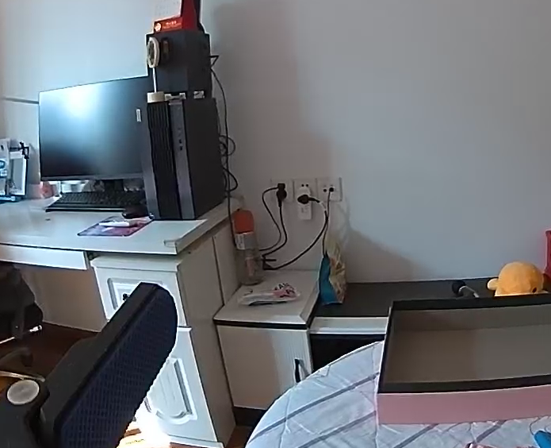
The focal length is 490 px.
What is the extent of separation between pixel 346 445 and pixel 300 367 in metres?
1.011

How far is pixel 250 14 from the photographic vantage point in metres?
1.659

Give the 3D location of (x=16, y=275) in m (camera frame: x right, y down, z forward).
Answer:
(-0.979, 0.222, 1.648)

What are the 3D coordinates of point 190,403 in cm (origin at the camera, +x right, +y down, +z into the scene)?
(-28.5, 57.0, 146.7)

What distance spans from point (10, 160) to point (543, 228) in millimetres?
2305

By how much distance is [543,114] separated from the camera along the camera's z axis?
1.470 meters

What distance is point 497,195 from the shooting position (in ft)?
5.186

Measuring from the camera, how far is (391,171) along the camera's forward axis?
166.1cm

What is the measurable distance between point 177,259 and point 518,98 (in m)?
1.226

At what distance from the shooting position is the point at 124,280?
4.565 feet

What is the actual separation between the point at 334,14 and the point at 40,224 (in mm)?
1288

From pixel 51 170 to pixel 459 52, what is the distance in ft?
5.370

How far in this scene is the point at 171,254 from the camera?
133.0 cm

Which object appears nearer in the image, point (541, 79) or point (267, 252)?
point (541, 79)

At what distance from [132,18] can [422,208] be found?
1.347 meters

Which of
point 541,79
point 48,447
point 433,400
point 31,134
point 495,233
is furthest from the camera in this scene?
point 31,134

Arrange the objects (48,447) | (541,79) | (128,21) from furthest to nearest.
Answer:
(128,21) → (541,79) → (48,447)

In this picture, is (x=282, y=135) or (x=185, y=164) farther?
(x=282, y=135)

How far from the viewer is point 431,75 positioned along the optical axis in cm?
154.4

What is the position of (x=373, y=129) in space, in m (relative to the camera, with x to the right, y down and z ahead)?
(0.335, -0.324, 1.642)

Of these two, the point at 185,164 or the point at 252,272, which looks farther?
the point at 252,272

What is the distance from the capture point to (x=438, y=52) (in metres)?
1.519

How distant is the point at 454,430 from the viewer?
1.655ft
